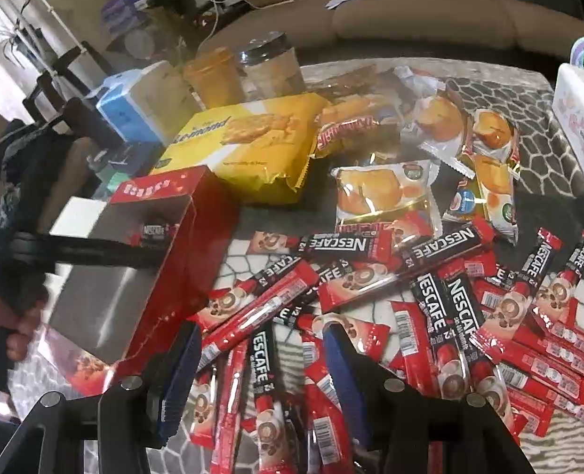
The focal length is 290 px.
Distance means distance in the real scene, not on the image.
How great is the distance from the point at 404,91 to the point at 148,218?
0.360 metres

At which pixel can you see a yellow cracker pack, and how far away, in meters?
[250, 138], 0.294 meters

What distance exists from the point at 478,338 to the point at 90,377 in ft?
0.957

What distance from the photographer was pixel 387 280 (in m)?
0.201

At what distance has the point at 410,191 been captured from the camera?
9.03 inches

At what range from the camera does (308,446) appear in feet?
0.519

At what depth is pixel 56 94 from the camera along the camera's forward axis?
85.3 centimetres

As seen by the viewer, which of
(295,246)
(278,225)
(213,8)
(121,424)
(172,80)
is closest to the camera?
(121,424)

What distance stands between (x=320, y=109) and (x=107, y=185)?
16.17 inches

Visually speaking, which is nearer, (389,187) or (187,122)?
(389,187)

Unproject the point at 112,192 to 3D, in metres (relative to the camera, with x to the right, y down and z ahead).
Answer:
(-0.311, -0.083, 0.433)

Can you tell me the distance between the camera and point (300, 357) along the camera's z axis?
0.706ft

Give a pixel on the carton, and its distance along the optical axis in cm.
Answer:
(174, 270), 23.6 cm

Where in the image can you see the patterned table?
(560, 124)

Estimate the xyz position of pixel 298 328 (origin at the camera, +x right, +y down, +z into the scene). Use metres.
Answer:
(0.006, 0.071, 0.217)

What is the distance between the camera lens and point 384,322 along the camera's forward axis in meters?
0.199

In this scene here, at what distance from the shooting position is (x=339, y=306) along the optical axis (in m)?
0.213

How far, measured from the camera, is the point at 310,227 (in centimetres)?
28.7

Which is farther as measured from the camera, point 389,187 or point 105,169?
point 105,169

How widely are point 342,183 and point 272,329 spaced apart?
13.9 centimetres
